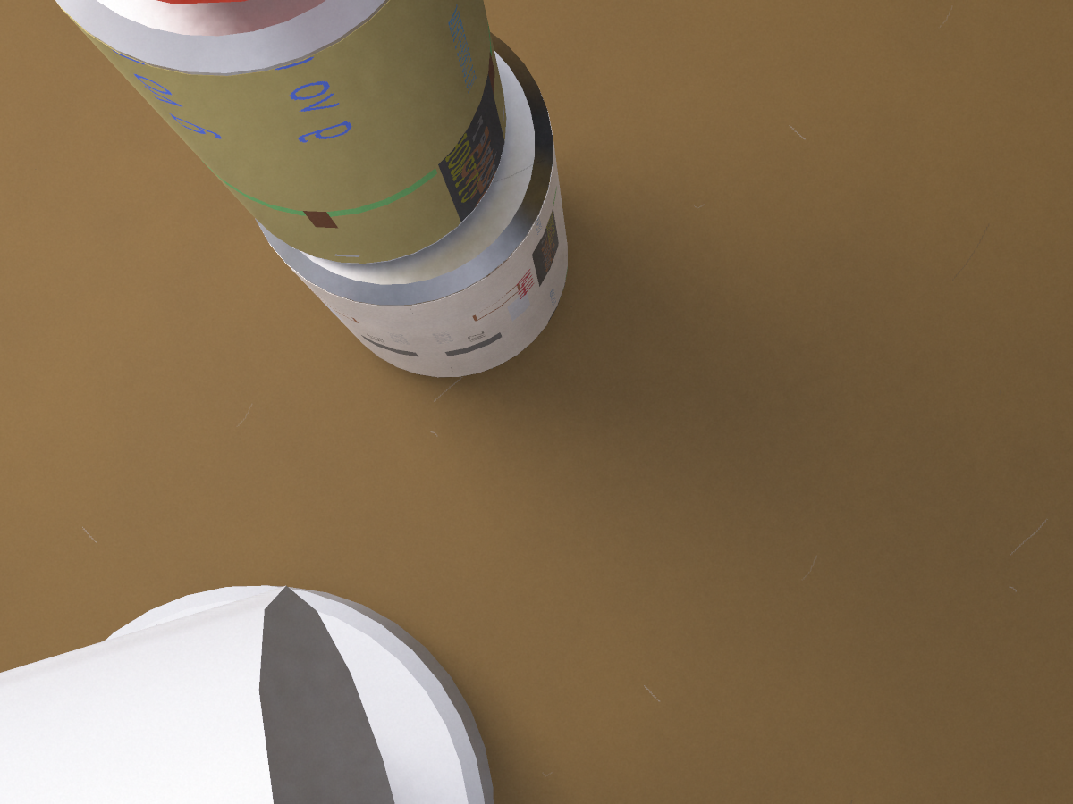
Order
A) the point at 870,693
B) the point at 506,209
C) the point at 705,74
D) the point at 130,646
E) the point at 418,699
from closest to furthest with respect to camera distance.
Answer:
the point at 130,646 → the point at 506,209 → the point at 418,699 → the point at 870,693 → the point at 705,74

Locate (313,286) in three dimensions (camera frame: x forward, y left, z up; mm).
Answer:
(329, 53, 28)

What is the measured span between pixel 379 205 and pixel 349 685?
0.104 m

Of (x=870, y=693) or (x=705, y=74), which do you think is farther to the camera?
(x=705, y=74)

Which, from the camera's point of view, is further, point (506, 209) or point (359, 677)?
point (359, 677)

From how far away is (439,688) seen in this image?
38.1 cm

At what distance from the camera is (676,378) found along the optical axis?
16.63 inches

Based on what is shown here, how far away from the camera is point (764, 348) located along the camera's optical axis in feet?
1.386

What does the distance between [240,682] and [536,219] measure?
138 millimetres

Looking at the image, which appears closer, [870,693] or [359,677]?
[359,677]

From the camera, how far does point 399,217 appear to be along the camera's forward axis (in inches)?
11.30

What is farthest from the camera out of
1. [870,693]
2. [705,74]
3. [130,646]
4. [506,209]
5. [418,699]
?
[705,74]

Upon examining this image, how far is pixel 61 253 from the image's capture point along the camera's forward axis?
1.442 ft

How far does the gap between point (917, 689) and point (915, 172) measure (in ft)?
0.515

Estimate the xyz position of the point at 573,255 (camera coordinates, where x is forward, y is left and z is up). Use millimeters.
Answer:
(430, -12, 45)

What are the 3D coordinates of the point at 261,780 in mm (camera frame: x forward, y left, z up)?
(219, 44, -60)

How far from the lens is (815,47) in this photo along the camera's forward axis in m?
0.436

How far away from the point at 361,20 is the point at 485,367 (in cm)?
21.9

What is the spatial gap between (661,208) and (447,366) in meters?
0.086

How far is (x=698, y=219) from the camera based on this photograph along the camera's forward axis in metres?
0.429

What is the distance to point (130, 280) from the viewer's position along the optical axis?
43.7 centimetres

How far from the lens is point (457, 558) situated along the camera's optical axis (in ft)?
1.372
